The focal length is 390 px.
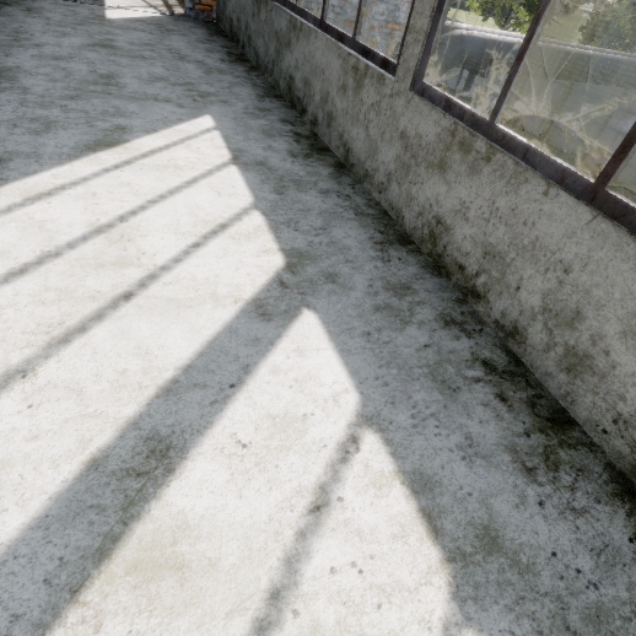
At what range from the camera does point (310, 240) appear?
2601 mm

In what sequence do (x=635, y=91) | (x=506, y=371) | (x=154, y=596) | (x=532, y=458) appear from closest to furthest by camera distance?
(x=154, y=596)
(x=532, y=458)
(x=506, y=371)
(x=635, y=91)

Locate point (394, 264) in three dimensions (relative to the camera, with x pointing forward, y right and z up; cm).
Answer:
(256, 50, 35)

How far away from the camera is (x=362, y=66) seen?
3.11 metres

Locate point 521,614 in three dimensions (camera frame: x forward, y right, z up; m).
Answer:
(1.25, 0.65, -0.95)

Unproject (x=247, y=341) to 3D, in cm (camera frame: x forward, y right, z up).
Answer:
(188, -34, -11)

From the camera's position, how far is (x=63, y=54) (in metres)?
4.48

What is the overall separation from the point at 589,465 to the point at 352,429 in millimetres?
1052

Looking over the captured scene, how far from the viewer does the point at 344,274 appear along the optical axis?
7.85 ft

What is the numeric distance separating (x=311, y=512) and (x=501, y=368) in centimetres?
125

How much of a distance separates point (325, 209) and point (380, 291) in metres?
0.94

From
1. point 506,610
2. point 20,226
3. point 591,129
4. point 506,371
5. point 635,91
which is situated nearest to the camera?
point 506,610

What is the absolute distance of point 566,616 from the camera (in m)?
1.27

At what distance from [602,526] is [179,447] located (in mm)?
1643

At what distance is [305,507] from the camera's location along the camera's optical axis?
54.1 inches

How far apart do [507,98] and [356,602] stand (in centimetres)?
232

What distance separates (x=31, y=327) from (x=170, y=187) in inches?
56.9

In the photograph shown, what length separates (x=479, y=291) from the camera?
231 cm

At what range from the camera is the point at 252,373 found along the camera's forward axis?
1747mm

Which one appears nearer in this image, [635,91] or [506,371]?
[506,371]

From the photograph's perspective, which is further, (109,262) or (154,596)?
(109,262)

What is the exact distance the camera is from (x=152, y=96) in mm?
4013

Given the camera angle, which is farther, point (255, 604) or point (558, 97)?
point (558, 97)
